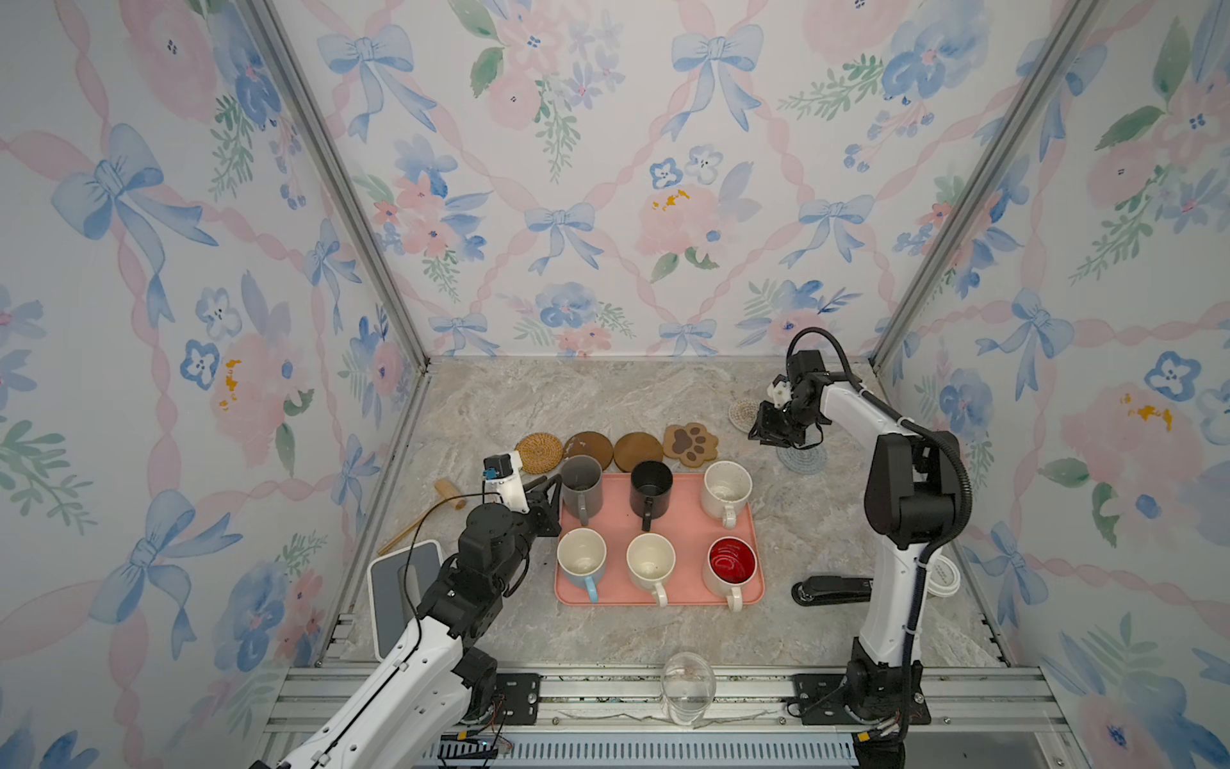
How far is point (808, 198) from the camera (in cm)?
94.6
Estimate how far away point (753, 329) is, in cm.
119.8
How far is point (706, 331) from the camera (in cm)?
120.3
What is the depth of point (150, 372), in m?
0.53
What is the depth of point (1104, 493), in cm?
67.8
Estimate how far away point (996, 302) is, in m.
0.89
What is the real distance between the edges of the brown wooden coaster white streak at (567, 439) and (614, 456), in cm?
11.3
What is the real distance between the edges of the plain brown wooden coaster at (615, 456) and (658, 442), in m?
0.10
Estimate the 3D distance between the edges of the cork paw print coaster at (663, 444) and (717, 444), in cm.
12.0
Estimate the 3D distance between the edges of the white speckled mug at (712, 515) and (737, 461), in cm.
11.3
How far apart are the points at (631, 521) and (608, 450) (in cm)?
16.8
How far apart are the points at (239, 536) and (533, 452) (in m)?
0.51
